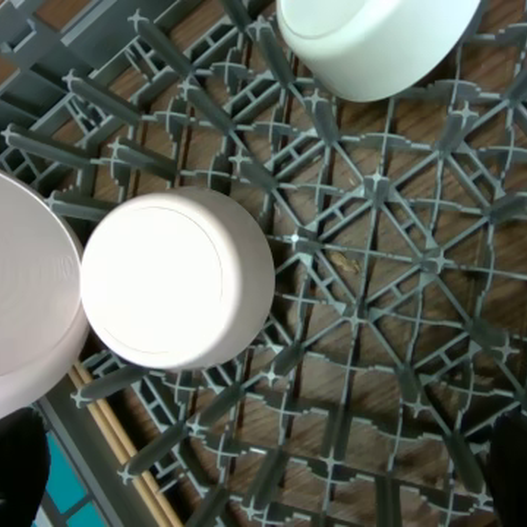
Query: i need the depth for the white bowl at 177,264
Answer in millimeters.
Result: I'd estimate 261 mm.
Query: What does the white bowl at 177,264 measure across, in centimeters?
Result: 11.1 cm wide.
